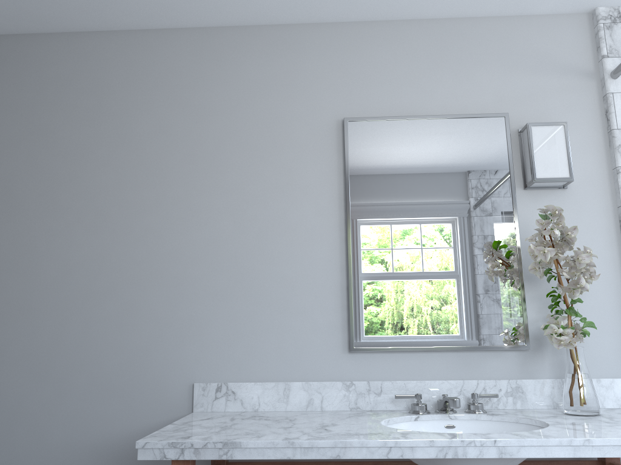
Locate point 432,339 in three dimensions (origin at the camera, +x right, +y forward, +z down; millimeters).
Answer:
(474, 2097, 420)

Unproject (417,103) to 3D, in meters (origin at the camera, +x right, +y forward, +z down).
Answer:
(0.46, 2.32, -0.56)

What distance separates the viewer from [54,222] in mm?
2286

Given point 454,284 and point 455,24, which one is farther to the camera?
point 455,24

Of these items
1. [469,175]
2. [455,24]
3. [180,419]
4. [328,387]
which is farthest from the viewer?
[455,24]

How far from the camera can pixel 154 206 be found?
2.28 m

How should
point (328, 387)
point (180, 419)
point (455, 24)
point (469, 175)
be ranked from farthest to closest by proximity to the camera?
point (455, 24), point (469, 175), point (328, 387), point (180, 419)

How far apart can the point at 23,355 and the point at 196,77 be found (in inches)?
54.0

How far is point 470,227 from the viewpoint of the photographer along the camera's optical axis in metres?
2.18

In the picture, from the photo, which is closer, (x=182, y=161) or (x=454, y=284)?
(x=454, y=284)

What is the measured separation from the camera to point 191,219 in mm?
2263

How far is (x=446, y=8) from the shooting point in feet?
7.64

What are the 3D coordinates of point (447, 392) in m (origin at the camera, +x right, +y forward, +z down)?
(0.52, 2.06, 0.61)

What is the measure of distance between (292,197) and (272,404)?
2.75 ft

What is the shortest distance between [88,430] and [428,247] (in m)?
1.53

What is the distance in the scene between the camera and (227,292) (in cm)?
219

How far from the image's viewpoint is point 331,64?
2.38m

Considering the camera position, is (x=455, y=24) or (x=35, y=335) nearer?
(x=35, y=335)

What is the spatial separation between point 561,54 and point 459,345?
134 cm

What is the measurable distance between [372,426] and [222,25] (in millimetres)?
1815

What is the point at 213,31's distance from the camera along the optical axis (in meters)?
2.43

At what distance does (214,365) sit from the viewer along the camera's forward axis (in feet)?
7.02

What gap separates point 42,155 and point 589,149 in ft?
7.67
